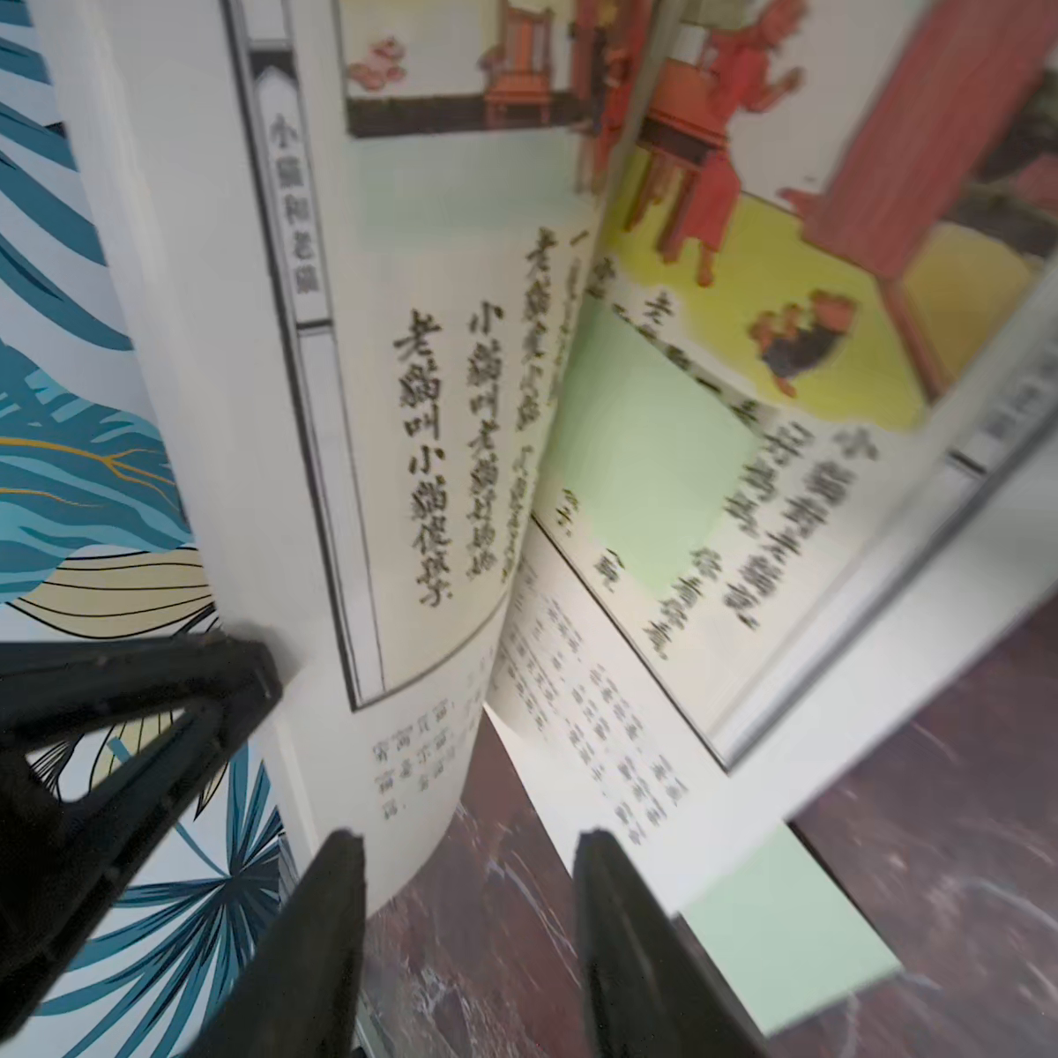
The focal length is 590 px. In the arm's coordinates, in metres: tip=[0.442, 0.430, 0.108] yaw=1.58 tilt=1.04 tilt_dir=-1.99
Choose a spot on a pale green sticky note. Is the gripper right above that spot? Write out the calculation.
Pale green sticky note: pixel (641, 459)
Spot straight below the gripper: (783, 725)
Offset right in the picture ≈ -0.043 m
Offset up in the picture ≈ 0.060 m
Picture right, in the arm's axes = (cos(yaw), sin(yaw)) = (cos(1.58), sin(1.58)) = (-0.009, 1.000)
Picture up, in the arm's axes = (-sin(yaw), cos(yaw)) = (-1.000, -0.009)
Move = offset right × picture right + offset up × picture up = -0.043 × (-0.009, 1.000) + 0.060 × (-1.000, -0.009) = (-0.060, -0.044) m
New position = tip + move = (0.442, 0.430) + (-0.060, -0.044) = (0.382, 0.386) m
Distance to move = √((-0.060)² + (-0.044)²) = 0.074 m
Lined up (within 0.02 m)? 0.074 ≥ 0.02, so no
